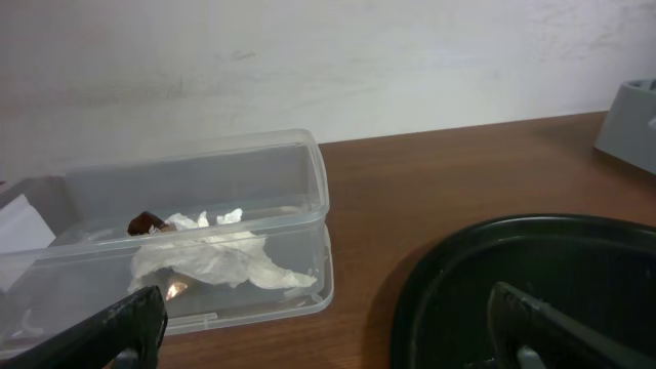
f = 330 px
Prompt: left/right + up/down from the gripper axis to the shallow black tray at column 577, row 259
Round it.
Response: right 25 cm and down 14 cm

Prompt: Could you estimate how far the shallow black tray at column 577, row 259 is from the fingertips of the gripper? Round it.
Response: ~34 cm

